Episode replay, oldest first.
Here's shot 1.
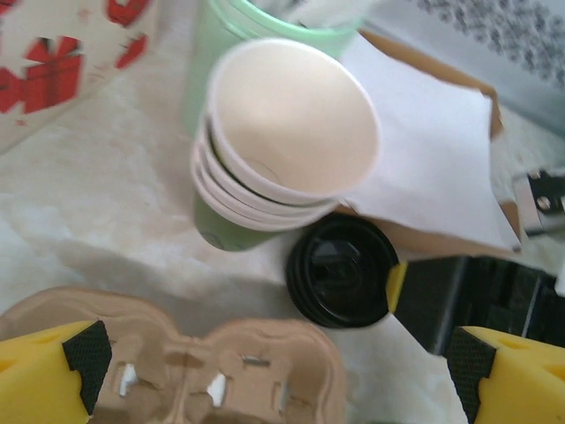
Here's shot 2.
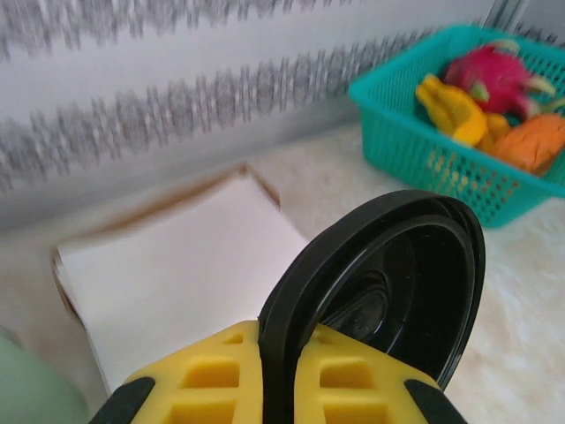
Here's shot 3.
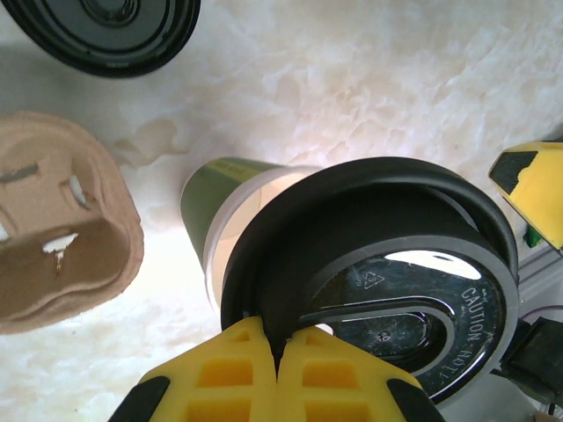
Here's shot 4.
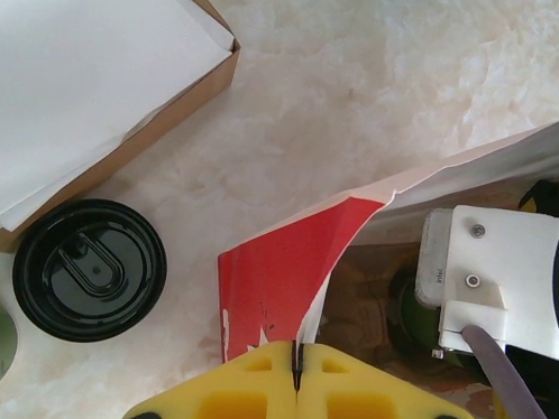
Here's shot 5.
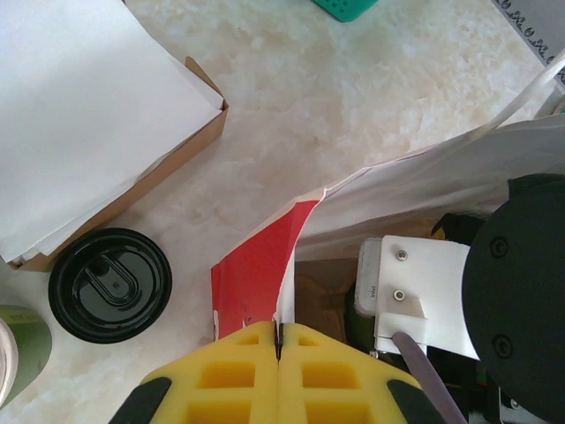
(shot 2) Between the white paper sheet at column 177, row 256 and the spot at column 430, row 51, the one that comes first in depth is the white paper sheet at column 177, row 256.
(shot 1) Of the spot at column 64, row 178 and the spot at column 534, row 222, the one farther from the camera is the spot at column 64, row 178.
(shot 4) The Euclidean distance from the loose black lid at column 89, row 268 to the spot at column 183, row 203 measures 3.2 inches.
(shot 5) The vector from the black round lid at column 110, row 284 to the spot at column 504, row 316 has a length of 10.8 inches.
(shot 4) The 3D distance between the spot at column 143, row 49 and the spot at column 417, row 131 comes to 9.3 inches.
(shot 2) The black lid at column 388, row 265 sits 4.4 inches from the camera.
